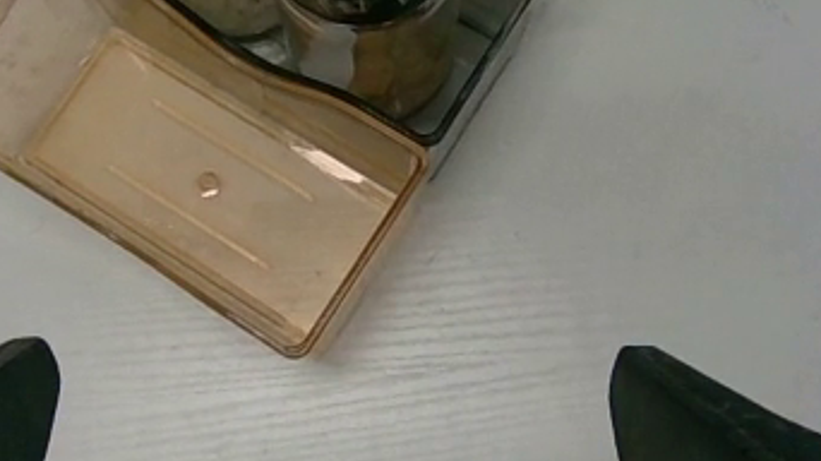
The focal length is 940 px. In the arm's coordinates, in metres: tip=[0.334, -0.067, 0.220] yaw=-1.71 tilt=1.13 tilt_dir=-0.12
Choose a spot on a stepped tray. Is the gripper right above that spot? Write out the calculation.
Stepped tray: pixel (176, 159)
Going straight down, the gripper lands at: (376, 435)
Error right in the picture ≈ -0.080 m
Error up in the picture ≈ 0.107 m
Picture right, in the arm's axes = (cos(yaw), sin(yaw)) = (cos(-1.71), sin(-1.71)) = (-0.139, -0.990)
Picture up, in the arm's axes = (-sin(yaw), cos(yaw)) = (0.990, -0.139)
Move = error right * picture right + error up * picture up = -0.080 * (-0.139, -0.990) + 0.107 * (0.990, -0.139) = (0.117, 0.064) m
Target = tip + move = (0.334, -0.067) + (0.117, 0.064) = (0.451, -0.003) m
Distance to move = sqrt(0.117^2 + 0.064^2) = 0.133 m
Lined up (within 0.02 m)? 0.133 >= 0.02, so no
